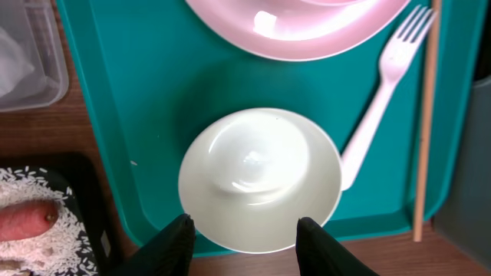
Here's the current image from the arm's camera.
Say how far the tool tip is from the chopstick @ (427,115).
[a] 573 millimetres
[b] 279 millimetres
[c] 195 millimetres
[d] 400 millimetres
c
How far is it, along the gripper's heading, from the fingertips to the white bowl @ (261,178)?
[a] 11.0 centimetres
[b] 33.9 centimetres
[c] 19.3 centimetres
a
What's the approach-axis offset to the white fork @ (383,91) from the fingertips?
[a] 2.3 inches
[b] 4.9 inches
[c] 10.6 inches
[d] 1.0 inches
b
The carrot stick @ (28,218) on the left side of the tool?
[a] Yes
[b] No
a
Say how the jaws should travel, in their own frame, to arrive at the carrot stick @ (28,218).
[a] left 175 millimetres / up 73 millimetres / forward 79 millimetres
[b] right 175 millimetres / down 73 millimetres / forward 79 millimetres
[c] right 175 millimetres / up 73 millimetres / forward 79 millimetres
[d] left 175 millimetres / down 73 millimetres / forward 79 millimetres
d
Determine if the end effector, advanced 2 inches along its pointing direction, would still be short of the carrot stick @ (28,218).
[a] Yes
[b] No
a
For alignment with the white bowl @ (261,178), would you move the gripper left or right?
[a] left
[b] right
b
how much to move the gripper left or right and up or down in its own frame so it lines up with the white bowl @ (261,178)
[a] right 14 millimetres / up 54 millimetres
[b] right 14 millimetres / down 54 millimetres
b
